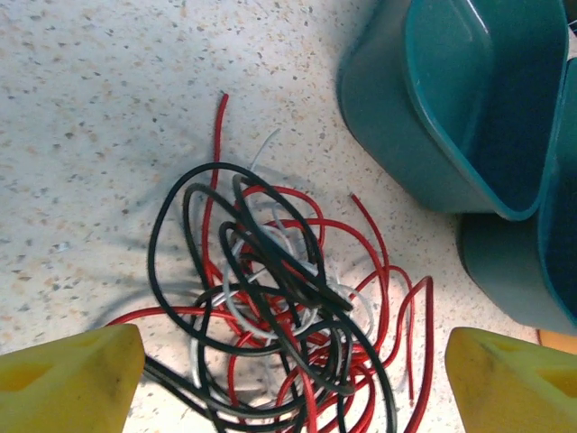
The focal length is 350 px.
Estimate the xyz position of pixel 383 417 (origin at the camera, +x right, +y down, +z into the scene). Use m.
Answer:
(0.063, 0.133, 0.230)

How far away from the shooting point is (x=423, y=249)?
0.270m

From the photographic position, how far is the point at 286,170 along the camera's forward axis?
0.205m

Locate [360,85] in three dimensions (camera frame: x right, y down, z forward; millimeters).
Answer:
(42, -77, 207)

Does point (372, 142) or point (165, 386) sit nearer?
point (165, 386)

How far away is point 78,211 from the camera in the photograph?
145 mm

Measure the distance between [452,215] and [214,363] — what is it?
22.7 centimetres

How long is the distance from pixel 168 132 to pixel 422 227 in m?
0.198

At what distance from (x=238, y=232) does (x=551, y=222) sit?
15.73 inches

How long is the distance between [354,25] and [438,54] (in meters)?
0.098

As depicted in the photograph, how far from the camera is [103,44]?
15.6cm

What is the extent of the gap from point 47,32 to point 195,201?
0.302ft

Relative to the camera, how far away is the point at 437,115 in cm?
29.3

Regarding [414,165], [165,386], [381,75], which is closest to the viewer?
[165,386]

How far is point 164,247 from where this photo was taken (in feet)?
0.534

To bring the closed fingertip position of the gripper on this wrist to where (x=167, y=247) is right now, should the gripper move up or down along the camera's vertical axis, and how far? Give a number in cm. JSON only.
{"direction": "up", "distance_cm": 2.0}

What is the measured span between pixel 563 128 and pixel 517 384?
1.415 feet

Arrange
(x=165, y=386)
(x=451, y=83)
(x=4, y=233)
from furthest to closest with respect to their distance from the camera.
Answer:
1. (x=451, y=83)
2. (x=165, y=386)
3. (x=4, y=233)

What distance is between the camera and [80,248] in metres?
0.144

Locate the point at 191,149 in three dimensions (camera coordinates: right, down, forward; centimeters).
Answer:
(-4.8, -3.3, 17.4)

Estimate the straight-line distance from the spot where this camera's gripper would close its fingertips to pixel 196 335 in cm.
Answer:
7.3

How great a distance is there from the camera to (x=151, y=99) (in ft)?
0.543

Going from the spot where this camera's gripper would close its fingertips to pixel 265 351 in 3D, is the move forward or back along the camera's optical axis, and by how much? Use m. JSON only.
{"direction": "forward", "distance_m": 0.056}

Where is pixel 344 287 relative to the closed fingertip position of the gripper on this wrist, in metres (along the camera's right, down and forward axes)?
(0.033, 0.009, 0.120)

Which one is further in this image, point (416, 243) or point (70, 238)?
point (416, 243)

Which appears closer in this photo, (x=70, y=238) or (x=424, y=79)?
(x=70, y=238)

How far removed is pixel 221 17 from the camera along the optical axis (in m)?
0.190
